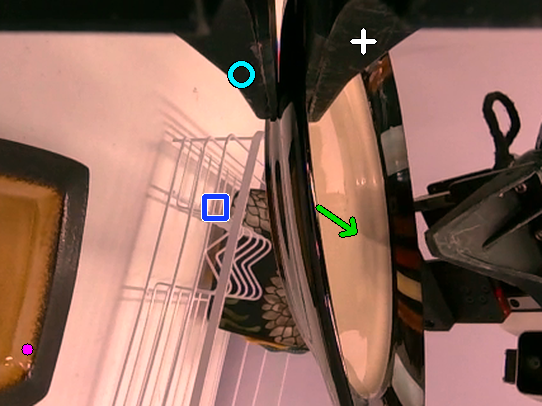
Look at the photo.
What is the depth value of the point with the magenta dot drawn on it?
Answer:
about 39.0 cm
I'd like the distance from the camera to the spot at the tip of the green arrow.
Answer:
about 24.1 cm
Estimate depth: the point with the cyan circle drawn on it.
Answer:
about 10.0 cm
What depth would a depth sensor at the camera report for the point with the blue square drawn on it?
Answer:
about 69.2 cm
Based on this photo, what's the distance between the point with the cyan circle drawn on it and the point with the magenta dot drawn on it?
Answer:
about 36.8 cm
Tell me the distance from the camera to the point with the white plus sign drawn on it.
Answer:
about 8.2 cm
